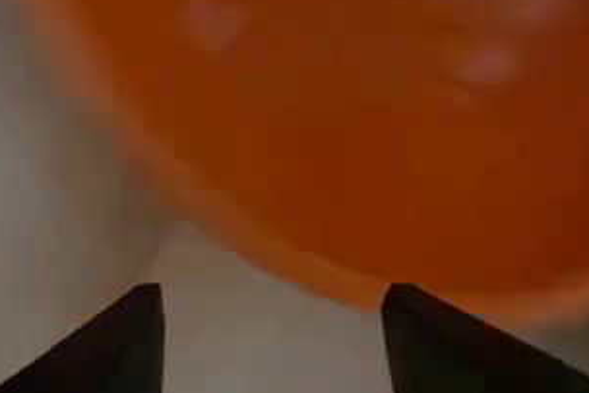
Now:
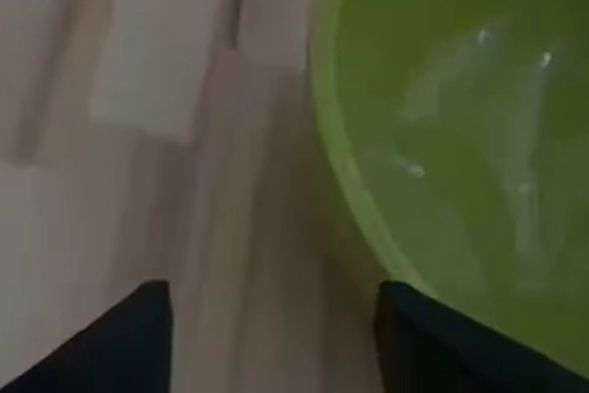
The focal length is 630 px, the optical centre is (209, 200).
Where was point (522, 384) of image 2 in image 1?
on the gripper
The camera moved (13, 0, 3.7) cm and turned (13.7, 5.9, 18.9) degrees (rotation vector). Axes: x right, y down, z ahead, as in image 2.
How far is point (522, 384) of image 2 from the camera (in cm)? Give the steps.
Same point in image 1: it moves with the camera, so can't triangulate
Depth by eye: about 6.8 cm
